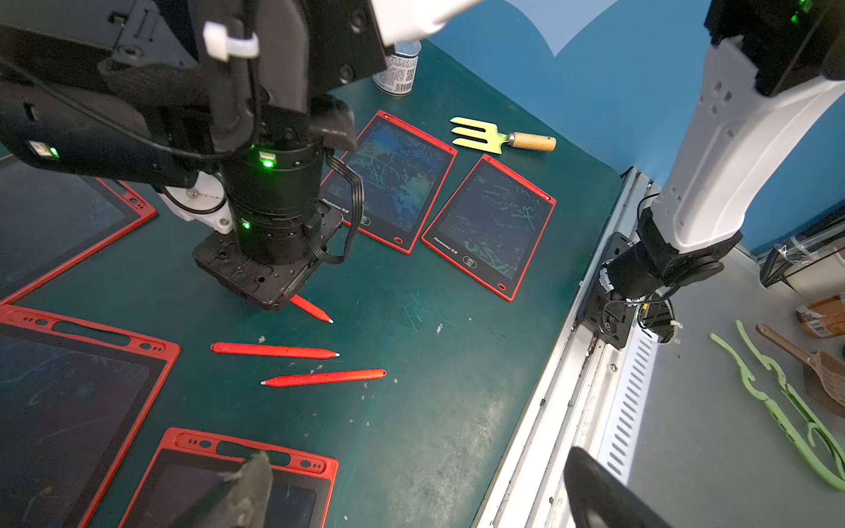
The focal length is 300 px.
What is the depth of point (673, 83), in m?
0.495
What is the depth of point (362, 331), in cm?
31.6
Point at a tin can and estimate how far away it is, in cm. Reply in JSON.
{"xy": [394, 79], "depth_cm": 49.1}
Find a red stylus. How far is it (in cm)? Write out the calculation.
Pixel: (376, 372)
Edge pixels: (261, 383), (386, 373)
Span in pixels = √((386 − 261)² + (383 − 373)²) = 125 px
True span ≈ 11.6 cm
Depth = focal length × true span / span in pixels = 300 × 11.6 / 125 = 27.8 cm
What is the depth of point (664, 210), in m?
0.313
